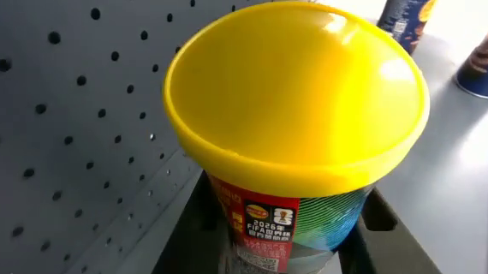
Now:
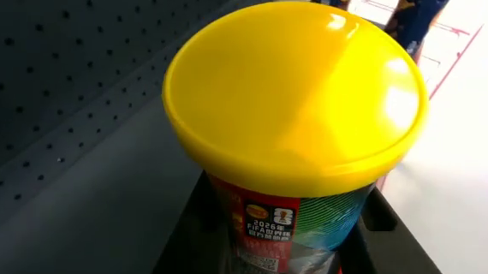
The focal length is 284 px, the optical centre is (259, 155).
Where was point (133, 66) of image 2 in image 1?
hidden
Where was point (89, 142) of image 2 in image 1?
[149, 217]
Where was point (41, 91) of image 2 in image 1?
[103, 177]
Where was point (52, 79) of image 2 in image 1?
[114, 161]
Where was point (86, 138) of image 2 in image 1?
[147, 213]
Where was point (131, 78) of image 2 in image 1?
hidden
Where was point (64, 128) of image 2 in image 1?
[125, 209]
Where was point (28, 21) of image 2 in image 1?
[92, 104]
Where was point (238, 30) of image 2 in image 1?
moved
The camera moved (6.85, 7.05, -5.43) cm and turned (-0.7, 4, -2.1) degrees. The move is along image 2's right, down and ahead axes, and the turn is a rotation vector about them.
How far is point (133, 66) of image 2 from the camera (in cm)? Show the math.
Match in image 1: hidden, so can't triangulate
Depth ≈ 35.2 cm
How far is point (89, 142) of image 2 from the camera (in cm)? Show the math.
Match in image 1: (149, 217)
Lens distortion: small
Without the rotation = (149, 217) rotated by (0.7, -4, 2.1) degrees = (124, 211)
Disparity in y = 211 - 142 = 69 px
Pixels from centre = 211 - 155 = 56 px
Depth = (focal length × move down - pixels from centre × move ahead) / disparity = (284 × 7.05 - 56 × (-5.43)) / 69 = (2002.2 - (-304.08)) / 69 = 2306.28 / 69 = 33.4 cm
